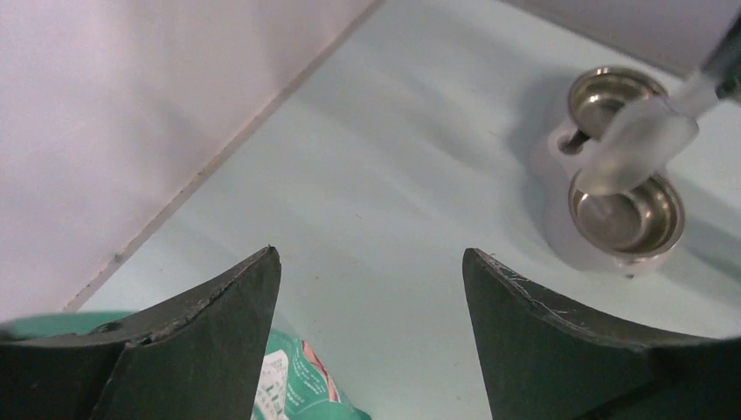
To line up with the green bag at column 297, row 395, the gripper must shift left.
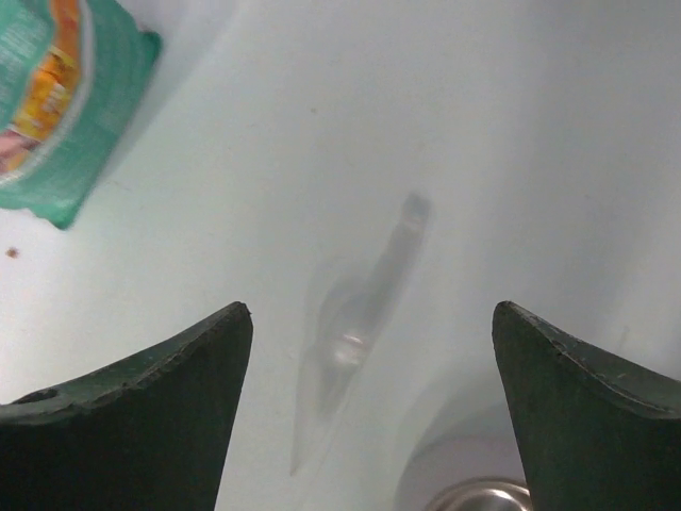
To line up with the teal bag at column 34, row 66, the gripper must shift left.
